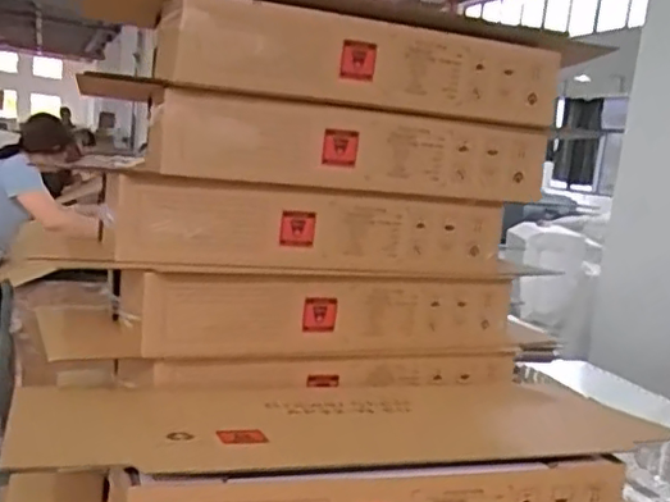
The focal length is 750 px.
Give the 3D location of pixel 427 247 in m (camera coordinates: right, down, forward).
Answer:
(0.231, -0.008, 1.866)

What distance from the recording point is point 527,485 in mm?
1348

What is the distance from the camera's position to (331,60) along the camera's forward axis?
5.565 feet

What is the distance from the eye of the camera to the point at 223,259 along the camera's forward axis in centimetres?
175.0

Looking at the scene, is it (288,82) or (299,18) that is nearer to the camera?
(299,18)

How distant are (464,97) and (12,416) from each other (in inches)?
50.26

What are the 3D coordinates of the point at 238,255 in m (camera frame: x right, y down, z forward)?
(-0.224, 0.011, 1.748)

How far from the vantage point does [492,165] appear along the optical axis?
74.25 inches

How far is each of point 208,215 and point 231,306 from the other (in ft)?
0.70

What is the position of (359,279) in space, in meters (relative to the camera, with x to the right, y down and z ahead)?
(0.057, 0.067, 1.742)

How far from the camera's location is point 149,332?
1.61 m

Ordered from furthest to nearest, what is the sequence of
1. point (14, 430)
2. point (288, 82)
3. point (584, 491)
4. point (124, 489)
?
point (288, 82) > point (14, 430) > point (584, 491) > point (124, 489)

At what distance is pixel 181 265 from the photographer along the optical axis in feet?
5.63

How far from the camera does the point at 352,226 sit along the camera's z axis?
5.726 ft

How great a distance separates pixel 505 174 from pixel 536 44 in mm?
324

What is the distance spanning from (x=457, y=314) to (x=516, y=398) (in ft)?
0.83

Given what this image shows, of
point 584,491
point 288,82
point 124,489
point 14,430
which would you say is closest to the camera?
point 124,489

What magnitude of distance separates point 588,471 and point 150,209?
1.07 meters

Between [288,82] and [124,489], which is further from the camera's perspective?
[288,82]

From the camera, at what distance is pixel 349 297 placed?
172.6 centimetres

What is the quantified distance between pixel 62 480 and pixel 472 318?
1.03 meters

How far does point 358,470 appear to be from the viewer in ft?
4.02

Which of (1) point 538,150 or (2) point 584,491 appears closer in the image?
(2) point 584,491
